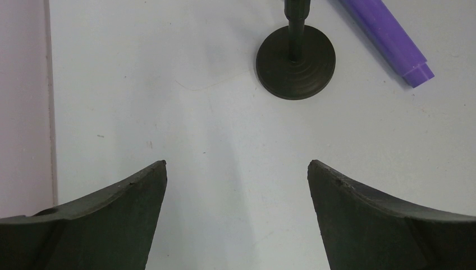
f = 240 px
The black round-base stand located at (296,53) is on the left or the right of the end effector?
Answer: Right
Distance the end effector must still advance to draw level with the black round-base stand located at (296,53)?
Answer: 197 millimeters
